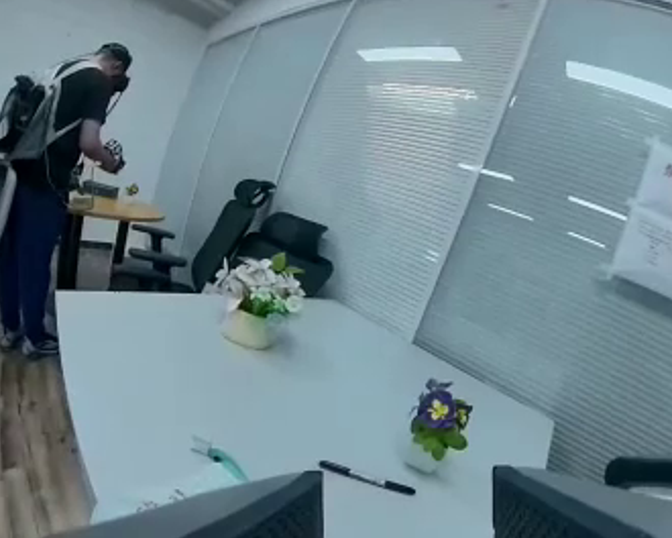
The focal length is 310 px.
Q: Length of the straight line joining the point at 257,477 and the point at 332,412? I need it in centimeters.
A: about 21.7 centimeters
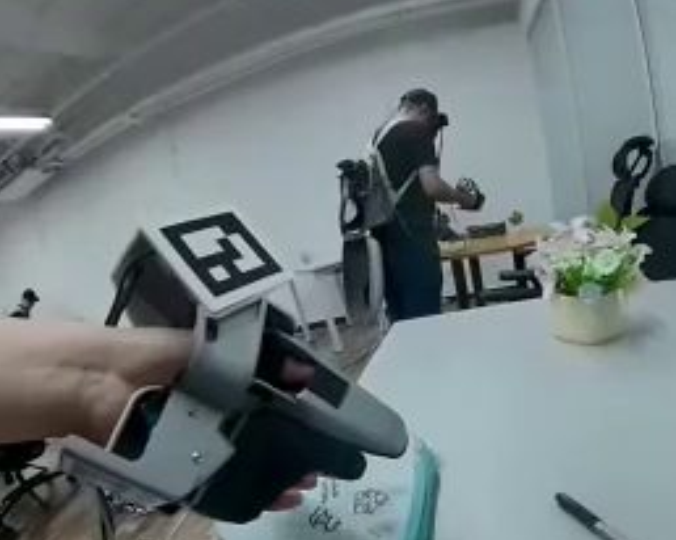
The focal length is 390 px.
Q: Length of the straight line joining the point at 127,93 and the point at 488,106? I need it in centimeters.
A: about 357.8 centimeters
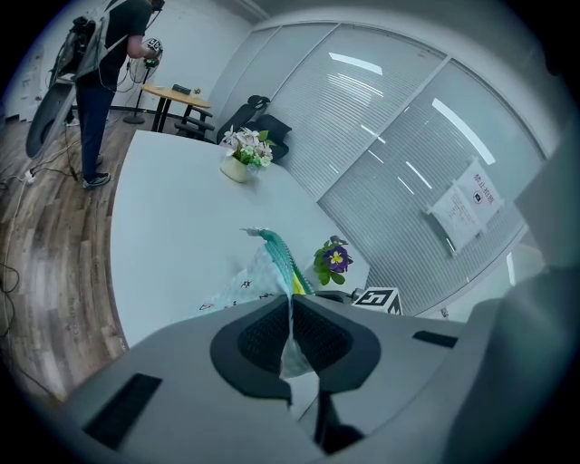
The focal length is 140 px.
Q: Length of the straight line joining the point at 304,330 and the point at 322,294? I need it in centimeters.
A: about 22.7 centimeters
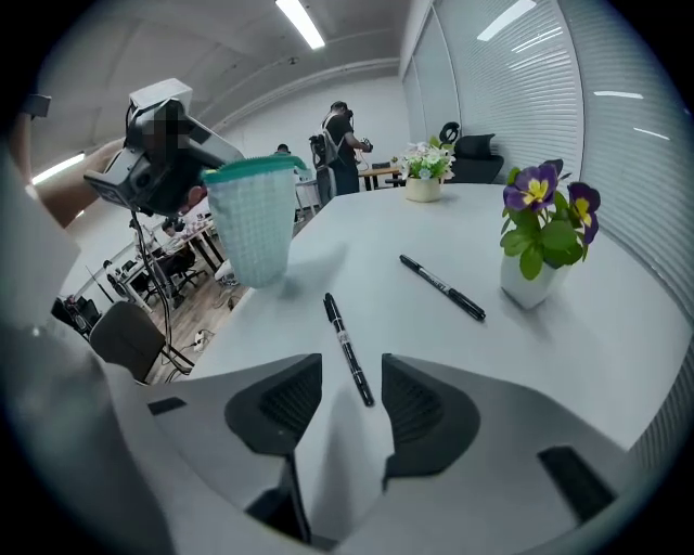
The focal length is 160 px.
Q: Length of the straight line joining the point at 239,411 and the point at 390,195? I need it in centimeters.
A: about 74.7 centimeters
